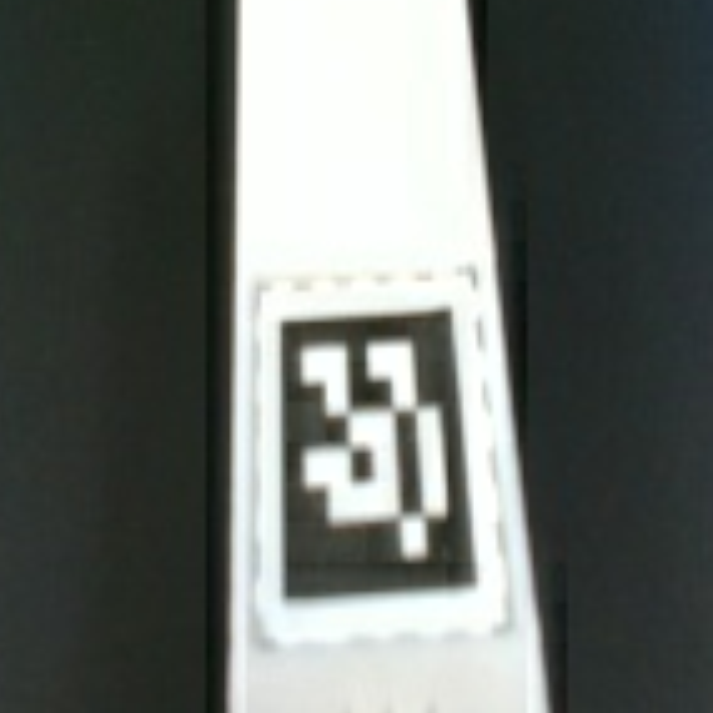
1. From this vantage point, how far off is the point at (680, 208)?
13.7 cm.
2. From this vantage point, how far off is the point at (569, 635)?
11.1 cm.
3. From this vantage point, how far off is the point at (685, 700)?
10.8 cm.
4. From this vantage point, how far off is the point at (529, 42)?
15.0 cm.
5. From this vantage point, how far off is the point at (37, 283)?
12.8 cm.
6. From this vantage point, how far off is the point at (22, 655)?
10.7 cm.
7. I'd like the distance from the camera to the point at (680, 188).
13.9 cm.
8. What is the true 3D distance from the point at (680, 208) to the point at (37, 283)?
10.8 cm.
